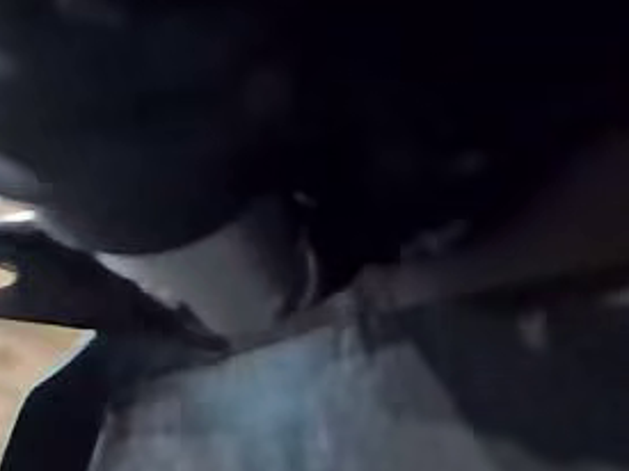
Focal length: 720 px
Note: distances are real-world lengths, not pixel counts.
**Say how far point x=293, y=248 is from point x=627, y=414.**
~2.3 in

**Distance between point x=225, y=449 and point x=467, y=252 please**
~2.9 in

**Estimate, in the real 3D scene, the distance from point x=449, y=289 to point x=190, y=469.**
~3.2 in

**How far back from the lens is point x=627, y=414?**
~3.2 in

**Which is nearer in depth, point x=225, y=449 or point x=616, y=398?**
Point x=616, y=398

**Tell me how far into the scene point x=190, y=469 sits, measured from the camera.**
~6.4 in

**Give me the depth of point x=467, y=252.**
~4.3 in

